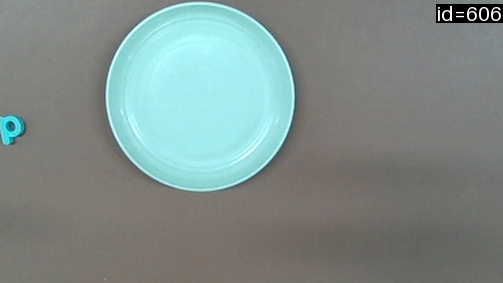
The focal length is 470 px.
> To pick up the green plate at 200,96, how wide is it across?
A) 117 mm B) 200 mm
B
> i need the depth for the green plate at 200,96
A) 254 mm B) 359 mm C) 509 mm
C
